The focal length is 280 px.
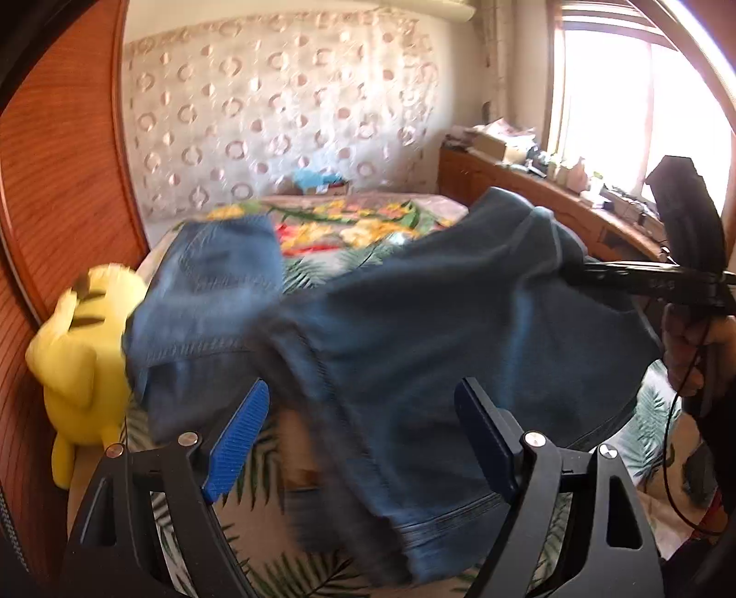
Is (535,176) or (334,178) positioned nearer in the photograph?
(535,176)

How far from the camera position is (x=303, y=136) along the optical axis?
1.644 metres

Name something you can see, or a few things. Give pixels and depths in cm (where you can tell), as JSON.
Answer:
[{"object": "blue denim pants", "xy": [414, 331]}, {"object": "wooden sideboard", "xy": [555, 200], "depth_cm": 117.1}, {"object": "bright window", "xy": [644, 106]}, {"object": "yellow plush toy", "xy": [83, 364]}]

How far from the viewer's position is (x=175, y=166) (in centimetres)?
144.7

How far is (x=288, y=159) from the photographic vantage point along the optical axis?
1706 millimetres

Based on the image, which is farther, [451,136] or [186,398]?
[451,136]

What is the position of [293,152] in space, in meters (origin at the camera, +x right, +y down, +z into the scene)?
(-0.465, -1.075, 1.687)

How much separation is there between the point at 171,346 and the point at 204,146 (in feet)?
6.216

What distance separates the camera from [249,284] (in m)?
0.257

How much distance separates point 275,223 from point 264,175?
90.6cm

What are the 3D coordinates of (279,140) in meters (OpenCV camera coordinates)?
(-0.548, -1.131, 1.603)

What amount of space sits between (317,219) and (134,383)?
3.453 feet

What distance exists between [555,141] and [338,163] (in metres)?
1.548

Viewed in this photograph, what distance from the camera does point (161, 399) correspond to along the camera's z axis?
177 mm

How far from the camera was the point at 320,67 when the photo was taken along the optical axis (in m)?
1.352

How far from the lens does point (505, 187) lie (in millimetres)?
1471

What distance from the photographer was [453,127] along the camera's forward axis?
5.873 ft

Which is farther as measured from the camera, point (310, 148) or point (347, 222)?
point (310, 148)
